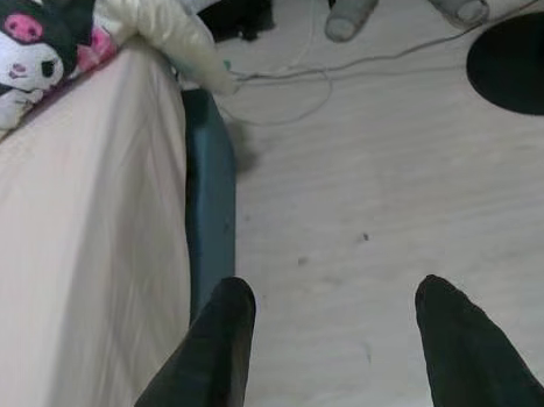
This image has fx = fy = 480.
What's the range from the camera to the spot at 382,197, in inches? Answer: 37.8
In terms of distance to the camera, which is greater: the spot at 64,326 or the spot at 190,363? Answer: spot at 64,326
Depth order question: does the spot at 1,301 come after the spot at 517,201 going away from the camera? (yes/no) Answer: No.
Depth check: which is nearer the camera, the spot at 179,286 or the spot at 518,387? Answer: spot at 518,387
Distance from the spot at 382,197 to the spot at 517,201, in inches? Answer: 10.1
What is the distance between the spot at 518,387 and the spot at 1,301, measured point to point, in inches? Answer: 19.8
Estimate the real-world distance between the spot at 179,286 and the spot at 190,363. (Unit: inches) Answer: 23.3
